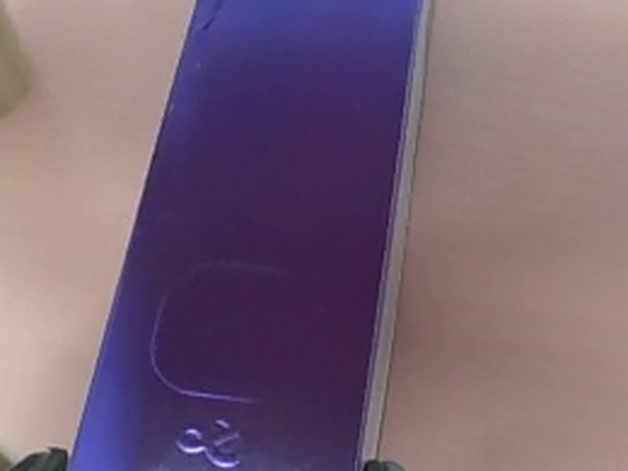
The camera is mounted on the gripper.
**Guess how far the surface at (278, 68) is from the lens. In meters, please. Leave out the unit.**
0.163

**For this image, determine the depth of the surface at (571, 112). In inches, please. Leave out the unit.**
8.2

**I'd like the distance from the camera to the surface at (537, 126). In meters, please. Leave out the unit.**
0.208

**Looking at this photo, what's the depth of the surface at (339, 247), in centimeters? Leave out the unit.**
14.6

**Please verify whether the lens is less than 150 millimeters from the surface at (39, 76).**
no

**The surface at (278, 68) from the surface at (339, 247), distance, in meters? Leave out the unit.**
0.036

